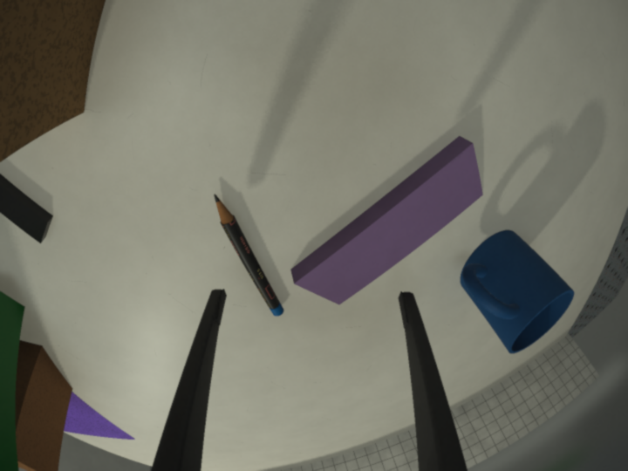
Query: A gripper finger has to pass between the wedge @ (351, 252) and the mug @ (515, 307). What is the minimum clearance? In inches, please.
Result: Approximately 1.3 inches.
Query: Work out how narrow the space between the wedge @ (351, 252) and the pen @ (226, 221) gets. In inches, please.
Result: Approximately 0.6 inches.
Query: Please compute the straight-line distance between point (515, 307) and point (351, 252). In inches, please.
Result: Approximately 4.8 inches.
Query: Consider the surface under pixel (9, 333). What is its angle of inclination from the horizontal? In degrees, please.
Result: Approximately 90°.
